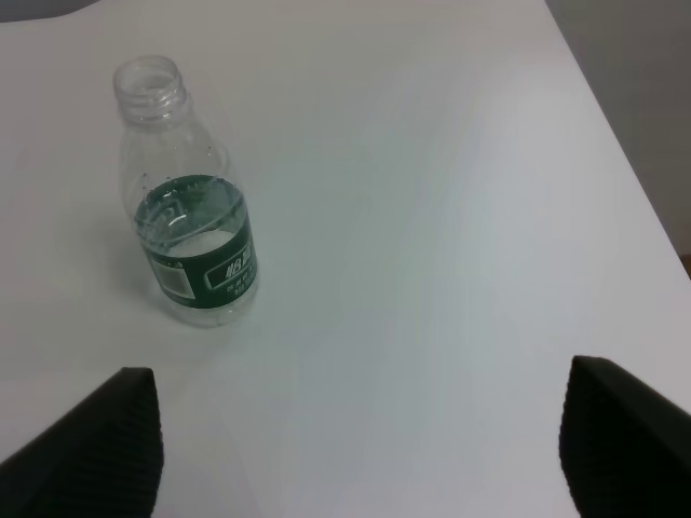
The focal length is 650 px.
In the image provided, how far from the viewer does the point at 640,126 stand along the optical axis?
0.85 metres

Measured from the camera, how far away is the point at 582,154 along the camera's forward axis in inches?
18.60

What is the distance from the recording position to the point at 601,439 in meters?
0.11

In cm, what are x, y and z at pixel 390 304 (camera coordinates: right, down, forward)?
(2.9, 2.6, 39.7)

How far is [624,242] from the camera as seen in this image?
0.42 metres

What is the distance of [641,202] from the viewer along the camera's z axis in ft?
1.46

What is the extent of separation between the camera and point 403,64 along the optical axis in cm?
54.0

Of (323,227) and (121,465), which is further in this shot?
(323,227)

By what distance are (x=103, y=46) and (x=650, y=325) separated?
478mm

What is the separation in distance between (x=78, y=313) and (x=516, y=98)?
35.5 centimetres

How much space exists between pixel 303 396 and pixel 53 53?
0.39 meters

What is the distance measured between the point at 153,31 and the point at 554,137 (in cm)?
35.1

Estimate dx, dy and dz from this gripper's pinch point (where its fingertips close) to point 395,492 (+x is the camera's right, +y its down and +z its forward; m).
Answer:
(0.022, 0.085, 0.209)

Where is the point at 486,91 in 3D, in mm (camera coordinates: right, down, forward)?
(113, -136, 518)

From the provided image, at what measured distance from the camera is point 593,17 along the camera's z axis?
0.72m

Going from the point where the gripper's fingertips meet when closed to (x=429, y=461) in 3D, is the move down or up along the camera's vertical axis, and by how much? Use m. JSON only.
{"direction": "down", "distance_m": 0.072}

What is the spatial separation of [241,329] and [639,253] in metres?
0.26

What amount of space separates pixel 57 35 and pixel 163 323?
328 mm

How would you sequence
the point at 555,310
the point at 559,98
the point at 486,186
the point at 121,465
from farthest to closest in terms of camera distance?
the point at 559,98, the point at 486,186, the point at 555,310, the point at 121,465

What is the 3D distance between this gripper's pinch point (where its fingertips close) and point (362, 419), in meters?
0.24

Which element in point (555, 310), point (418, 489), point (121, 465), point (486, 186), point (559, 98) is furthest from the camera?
point (559, 98)

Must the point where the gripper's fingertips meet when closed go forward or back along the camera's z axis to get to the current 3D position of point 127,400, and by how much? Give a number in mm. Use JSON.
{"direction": "back", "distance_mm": 19}

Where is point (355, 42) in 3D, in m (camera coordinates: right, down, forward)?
(0.011, -0.188, 0.559)

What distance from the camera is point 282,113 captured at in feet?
1.66

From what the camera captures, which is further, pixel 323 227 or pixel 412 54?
pixel 412 54

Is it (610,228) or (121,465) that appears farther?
(610,228)

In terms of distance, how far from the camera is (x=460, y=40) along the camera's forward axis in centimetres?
55.9
